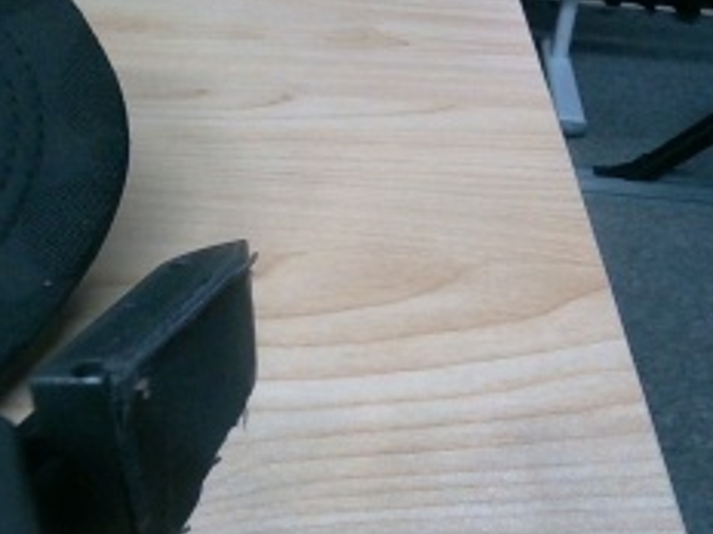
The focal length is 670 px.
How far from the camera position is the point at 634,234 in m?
1.16

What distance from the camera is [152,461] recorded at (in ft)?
0.23

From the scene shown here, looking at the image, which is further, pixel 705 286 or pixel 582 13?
pixel 582 13

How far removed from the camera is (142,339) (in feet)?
0.23

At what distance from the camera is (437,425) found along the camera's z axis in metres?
0.15

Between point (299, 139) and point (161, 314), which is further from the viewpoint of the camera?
point (299, 139)

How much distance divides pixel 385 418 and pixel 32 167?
0.320ft

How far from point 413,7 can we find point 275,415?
26.7cm

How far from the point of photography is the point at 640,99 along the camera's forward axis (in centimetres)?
156.3

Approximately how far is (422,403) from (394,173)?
0.10 metres

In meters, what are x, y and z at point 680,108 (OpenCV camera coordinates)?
(0.790, -0.386, 1.530)

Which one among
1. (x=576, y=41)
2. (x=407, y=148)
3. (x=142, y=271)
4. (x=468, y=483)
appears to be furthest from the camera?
(x=576, y=41)

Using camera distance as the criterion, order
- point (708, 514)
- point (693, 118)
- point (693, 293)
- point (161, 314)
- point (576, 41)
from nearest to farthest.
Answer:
point (161, 314) < point (708, 514) < point (693, 293) < point (693, 118) < point (576, 41)

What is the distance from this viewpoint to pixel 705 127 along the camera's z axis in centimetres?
118.7

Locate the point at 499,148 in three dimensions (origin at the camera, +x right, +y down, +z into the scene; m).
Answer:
(0.054, -0.044, 0.244)

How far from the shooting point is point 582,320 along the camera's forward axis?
0.18 m

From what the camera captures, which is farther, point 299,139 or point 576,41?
point 576,41

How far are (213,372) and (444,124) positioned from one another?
0.637 feet

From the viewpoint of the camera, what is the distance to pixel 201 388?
81 mm

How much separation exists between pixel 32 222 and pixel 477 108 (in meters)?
0.17

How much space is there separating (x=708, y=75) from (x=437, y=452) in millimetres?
1887

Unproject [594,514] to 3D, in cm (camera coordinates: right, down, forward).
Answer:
(5.0, 5.2, 13.5)

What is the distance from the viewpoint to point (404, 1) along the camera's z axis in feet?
1.17
